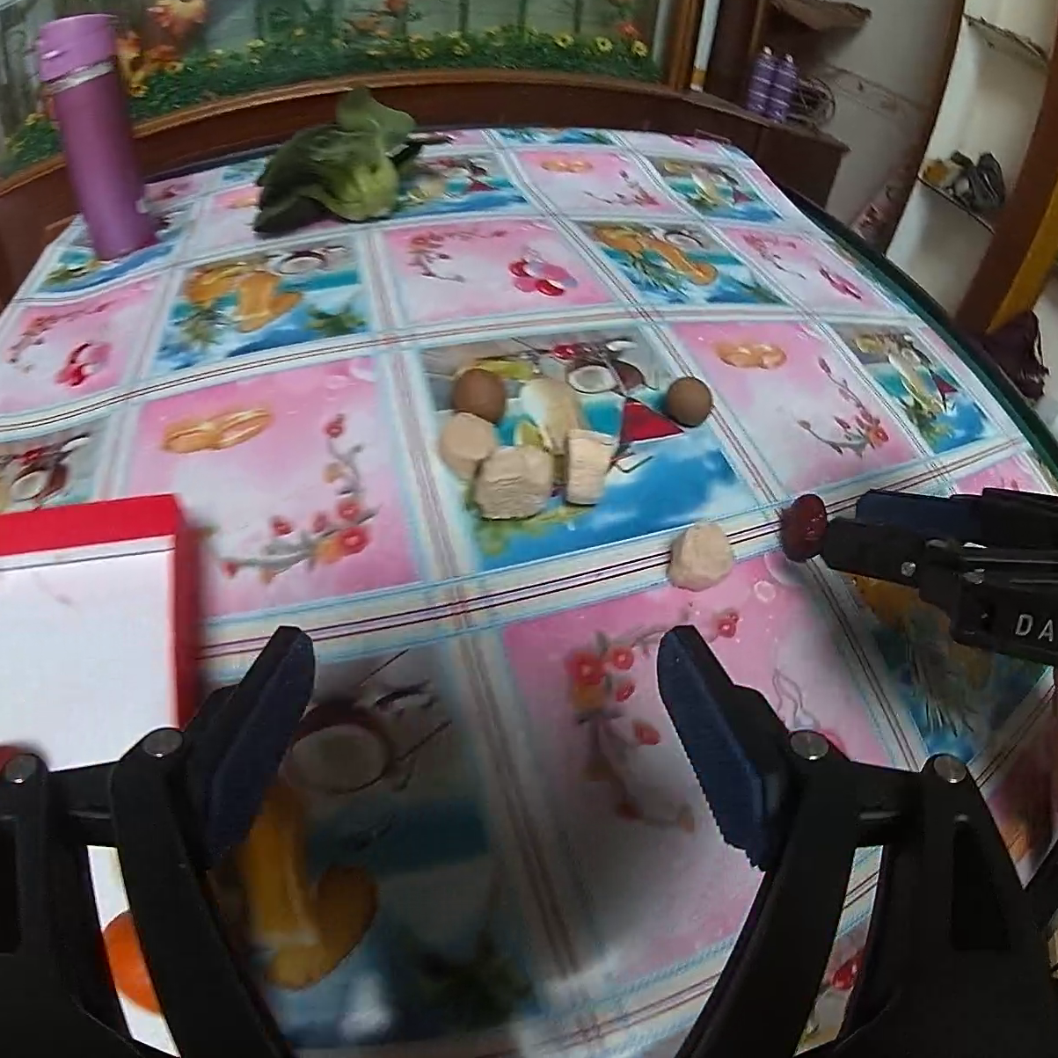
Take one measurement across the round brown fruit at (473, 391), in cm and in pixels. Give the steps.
Physical span ≈ 2.3 cm
Edges: (454, 385), (506, 402)
Span in pixels = √((506 - 454)² + (402 - 385)²) = 55 px
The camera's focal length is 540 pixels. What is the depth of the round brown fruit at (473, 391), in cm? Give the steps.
Distance from the camera = focal length · physical span / span in pixels = 540 · 2.3 / 55 = 22.6 cm
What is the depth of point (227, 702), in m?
0.082
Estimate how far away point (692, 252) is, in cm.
36.3
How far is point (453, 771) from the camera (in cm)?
14.5
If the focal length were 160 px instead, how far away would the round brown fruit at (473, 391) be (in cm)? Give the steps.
Distance from the camera = focal length · physical span / span in pixels = 160 · 2.3 / 55 = 6.7 cm
